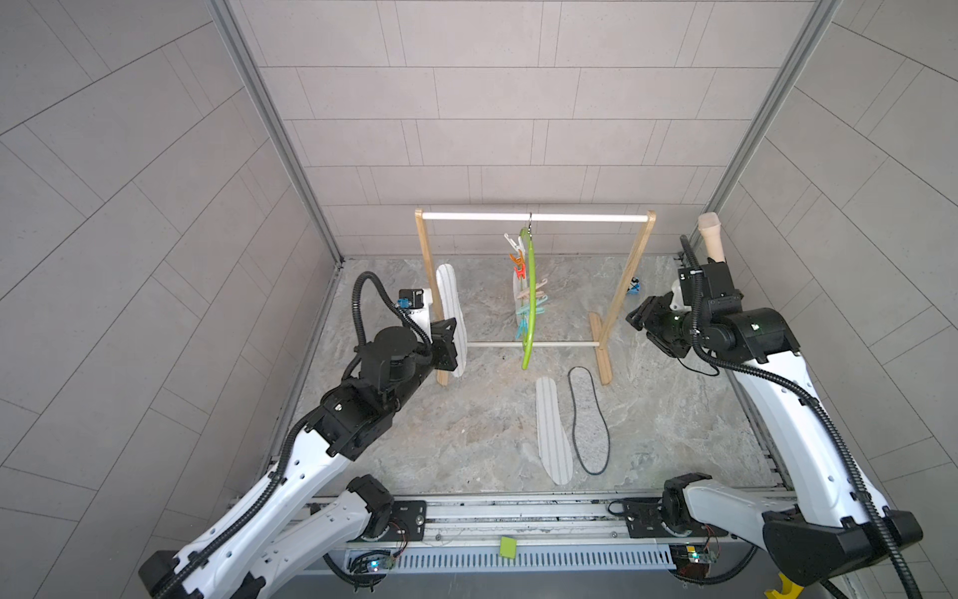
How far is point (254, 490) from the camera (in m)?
0.418
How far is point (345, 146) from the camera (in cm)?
97.5
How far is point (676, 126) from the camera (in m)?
0.935
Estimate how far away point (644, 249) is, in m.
0.716
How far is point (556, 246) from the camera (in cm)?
124.1
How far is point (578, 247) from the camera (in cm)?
124.8
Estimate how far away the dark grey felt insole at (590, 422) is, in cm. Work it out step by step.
Actual size ≈ 24.9 cm
Edge pixels: (586, 368), (594, 475)
Size in pixels = sqrt((594 - 586)^2 + (475 - 368)^2) = 107 px
Focal length ≈ 370 px
Distance = focal length * actual size / size in pixels = 370 * 24.9 / 107 = 86.1 cm
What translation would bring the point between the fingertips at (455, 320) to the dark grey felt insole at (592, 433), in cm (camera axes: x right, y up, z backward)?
29.7, -27.7, -17.0
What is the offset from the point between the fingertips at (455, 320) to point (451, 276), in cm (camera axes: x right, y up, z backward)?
-0.6, 8.1, 2.1
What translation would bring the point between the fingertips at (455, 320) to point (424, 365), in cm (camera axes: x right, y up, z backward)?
-3.4, -5.8, 12.0
